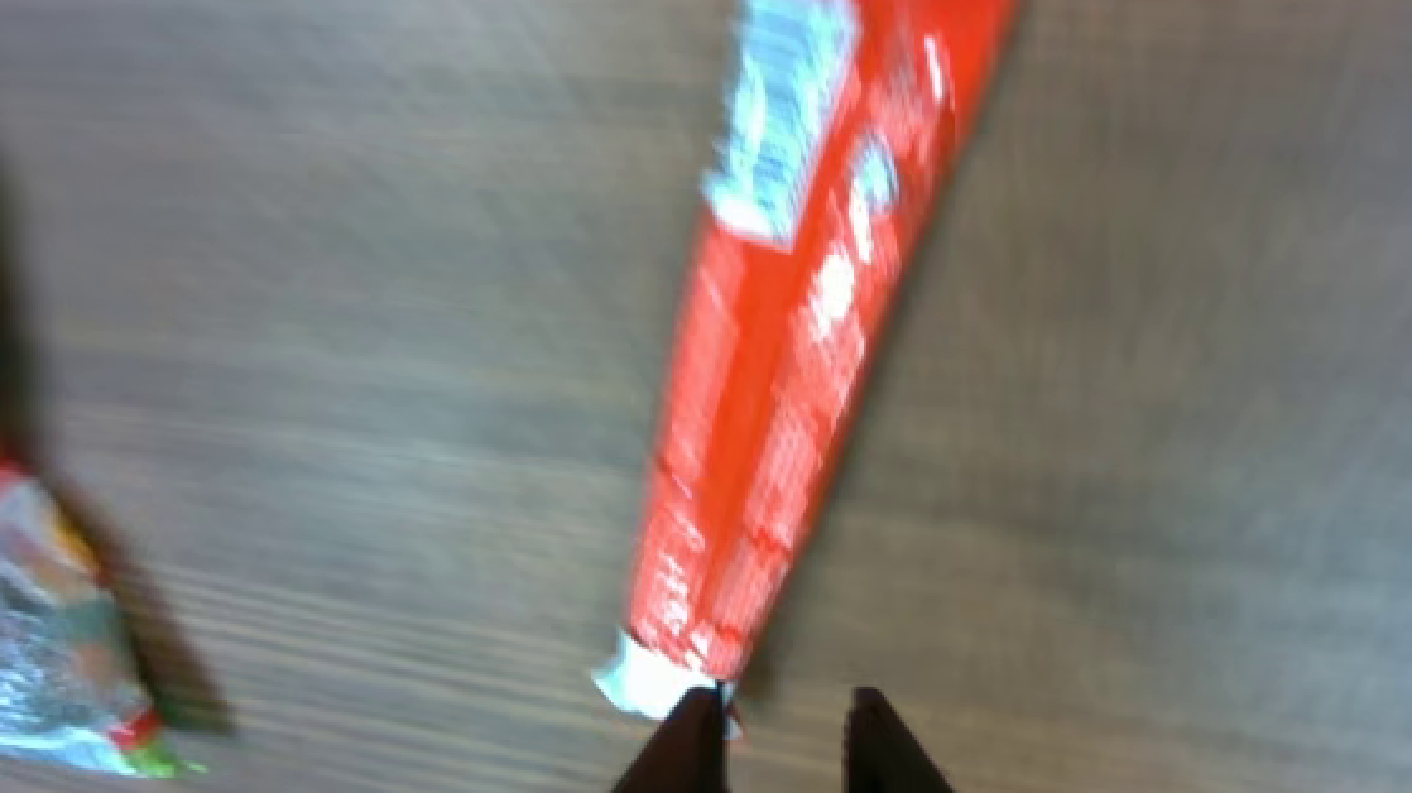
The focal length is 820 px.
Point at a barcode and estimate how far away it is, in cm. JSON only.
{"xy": [796, 36], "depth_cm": 11.1}
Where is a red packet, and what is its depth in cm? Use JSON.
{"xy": [870, 46], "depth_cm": 11.0}
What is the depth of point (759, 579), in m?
0.156
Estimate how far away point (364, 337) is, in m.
0.152
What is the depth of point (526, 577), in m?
0.175
